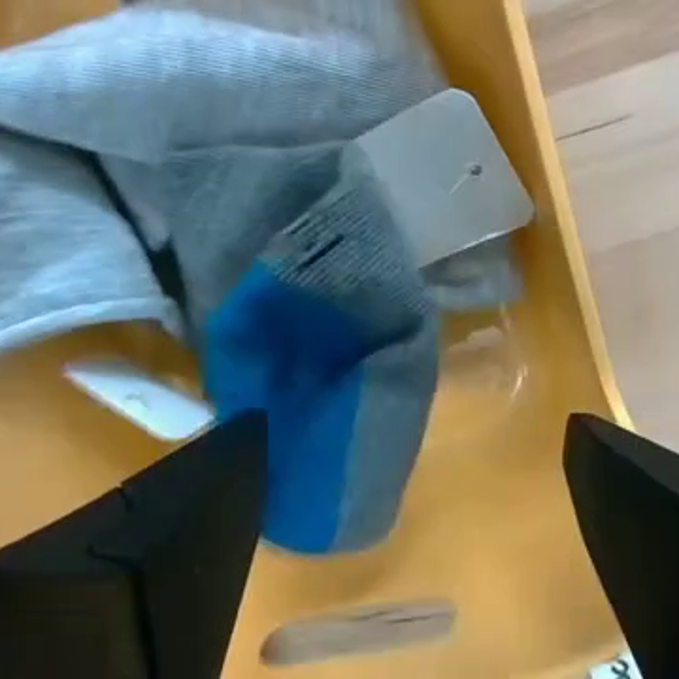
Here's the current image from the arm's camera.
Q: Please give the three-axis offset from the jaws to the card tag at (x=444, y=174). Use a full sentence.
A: Measured from the fingertips in the gripper frame, the card tag at (x=444, y=174) lies 1 centimeter right, 4 centimeters up and 4 centimeters forward.
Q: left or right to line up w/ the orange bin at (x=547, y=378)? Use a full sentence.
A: Horizontally, the orange bin at (x=547, y=378) is offset from the gripper to the right.
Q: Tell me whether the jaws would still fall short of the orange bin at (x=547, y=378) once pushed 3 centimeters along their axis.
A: Yes
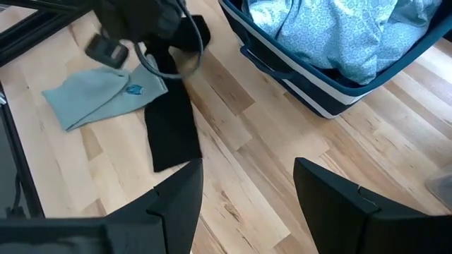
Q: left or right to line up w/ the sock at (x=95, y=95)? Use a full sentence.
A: Horizontally, the sock at (x=95, y=95) is offset from the gripper to the left.
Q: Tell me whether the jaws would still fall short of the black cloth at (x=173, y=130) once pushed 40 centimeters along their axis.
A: No
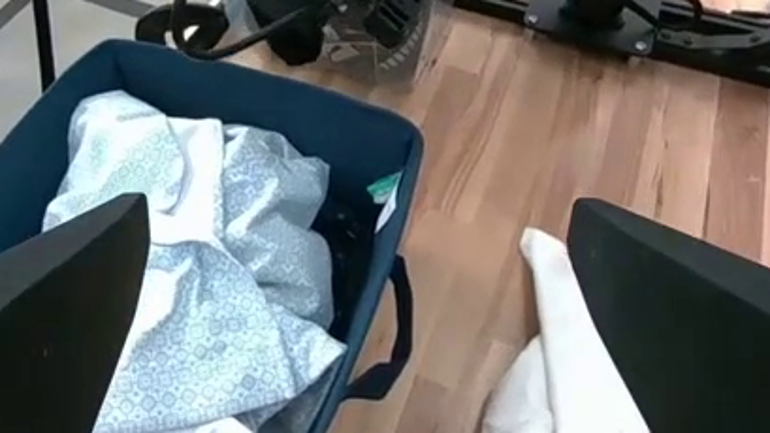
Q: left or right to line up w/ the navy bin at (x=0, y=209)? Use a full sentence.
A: Horizontally, the navy bin at (x=0, y=209) is offset from the gripper to the left.
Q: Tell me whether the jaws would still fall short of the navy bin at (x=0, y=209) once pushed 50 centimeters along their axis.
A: No
